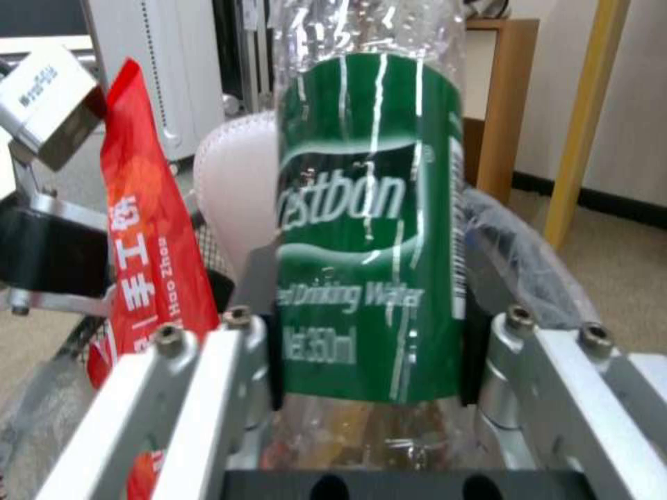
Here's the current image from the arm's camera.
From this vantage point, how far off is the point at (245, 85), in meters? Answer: Relative to the camera, the point at (245, 85) sits at a depth of 1.941 meters.
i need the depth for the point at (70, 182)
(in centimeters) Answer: The point at (70, 182) appears at a camera distance of 139.6 centimeters.
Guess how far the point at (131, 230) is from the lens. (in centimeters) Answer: The range from the camera to the point at (131, 230) is 16.8 centimeters.
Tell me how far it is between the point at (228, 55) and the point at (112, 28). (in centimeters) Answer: The Euclidean distance from the point at (228, 55) to the point at (112, 28) measures 89.7 centimeters.
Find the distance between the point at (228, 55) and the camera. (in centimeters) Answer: Relative to the camera, the point at (228, 55) sits at a depth of 224.7 centimeters.
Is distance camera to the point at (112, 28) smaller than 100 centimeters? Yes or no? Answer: No
